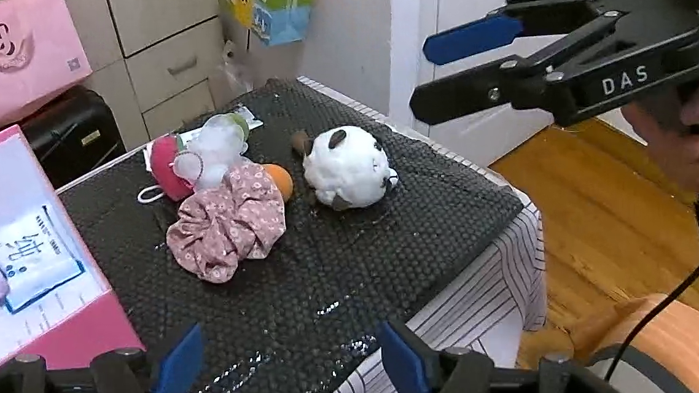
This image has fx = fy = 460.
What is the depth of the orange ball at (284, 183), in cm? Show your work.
Actual size ≈ 3.6 cm
Endpoints: (270, 163), (292, 195)
Size in the image = √((292 − 270)² + (195 − 163)²) = 39 px
Distance from the camera = focal length × actual size / size in the image = 460 × 3.6 / 39 = 42.5 cm
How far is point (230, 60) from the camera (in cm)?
131.8
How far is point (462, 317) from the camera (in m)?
0.37
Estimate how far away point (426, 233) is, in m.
0.39
